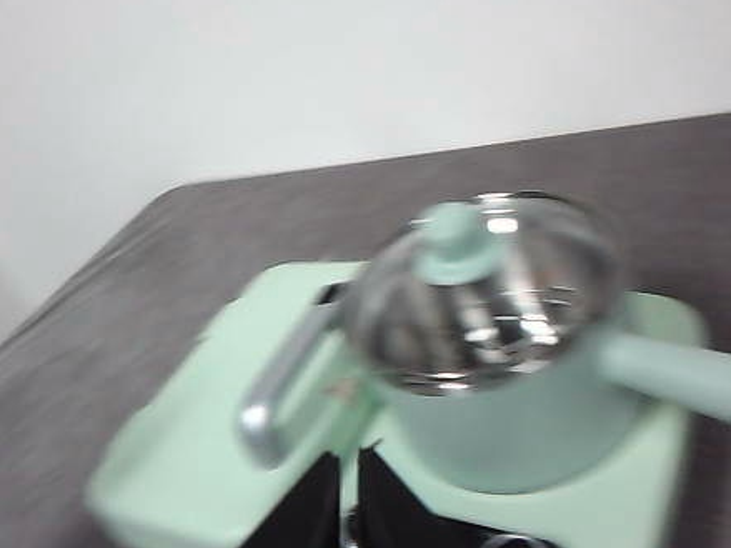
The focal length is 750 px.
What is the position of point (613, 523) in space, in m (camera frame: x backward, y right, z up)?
(-0.368, 0.121, -0.122)

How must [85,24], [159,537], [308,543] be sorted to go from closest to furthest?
[308,543]
[159,537]
[85,24]

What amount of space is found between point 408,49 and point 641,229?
13.27 inches

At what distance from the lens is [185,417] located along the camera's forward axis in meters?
0.52

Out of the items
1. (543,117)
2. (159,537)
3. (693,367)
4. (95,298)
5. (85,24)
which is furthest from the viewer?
(85,24)

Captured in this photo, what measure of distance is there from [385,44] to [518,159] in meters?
0.19

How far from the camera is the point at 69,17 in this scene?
3.346 ft

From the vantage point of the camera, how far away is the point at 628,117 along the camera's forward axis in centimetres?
76.4

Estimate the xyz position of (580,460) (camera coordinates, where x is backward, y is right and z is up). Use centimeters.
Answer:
(-38.9, 11.1, -9.7)

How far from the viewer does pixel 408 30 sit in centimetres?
80.9

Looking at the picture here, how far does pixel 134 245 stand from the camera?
103.1cm

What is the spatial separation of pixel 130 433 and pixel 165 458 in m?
0.05

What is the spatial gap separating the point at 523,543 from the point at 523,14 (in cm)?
54.7

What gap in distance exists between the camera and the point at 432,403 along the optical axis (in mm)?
376

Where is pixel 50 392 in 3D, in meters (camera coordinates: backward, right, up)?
(-0.799, -0.339, -0.128)

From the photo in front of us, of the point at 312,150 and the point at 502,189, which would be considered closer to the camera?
the point at 502,189

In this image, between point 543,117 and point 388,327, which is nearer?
point 388,327

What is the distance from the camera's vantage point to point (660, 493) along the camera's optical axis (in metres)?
0.37

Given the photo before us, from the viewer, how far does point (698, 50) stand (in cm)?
69.2

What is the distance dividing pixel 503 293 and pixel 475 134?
1.618 ft

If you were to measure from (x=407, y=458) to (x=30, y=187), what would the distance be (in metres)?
1.13

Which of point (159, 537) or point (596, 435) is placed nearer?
point (596, 435)

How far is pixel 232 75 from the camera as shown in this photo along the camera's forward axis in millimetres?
959
